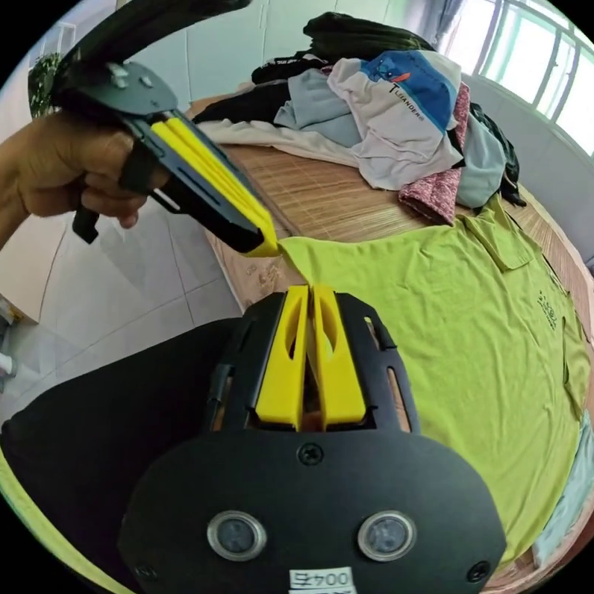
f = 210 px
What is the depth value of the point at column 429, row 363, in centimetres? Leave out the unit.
23
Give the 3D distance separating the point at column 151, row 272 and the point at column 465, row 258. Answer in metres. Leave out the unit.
1.36
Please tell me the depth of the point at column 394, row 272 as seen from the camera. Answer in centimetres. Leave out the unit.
29
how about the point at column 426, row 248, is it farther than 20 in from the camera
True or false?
false
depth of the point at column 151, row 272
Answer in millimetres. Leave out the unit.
1023
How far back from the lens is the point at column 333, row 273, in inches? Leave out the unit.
11
